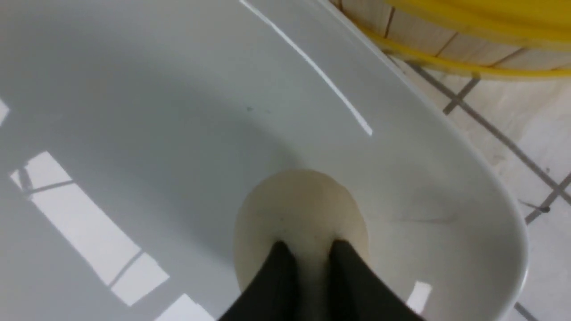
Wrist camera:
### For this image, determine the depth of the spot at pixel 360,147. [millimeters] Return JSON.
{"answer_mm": 148}

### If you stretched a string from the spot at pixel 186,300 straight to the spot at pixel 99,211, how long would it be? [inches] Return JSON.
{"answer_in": 2.1}

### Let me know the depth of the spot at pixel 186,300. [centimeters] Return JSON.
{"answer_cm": 17.0}

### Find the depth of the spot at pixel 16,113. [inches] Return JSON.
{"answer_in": 7.0}

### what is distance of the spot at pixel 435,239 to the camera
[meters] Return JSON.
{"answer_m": 0.144}

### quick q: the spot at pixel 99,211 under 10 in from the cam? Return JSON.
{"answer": true}

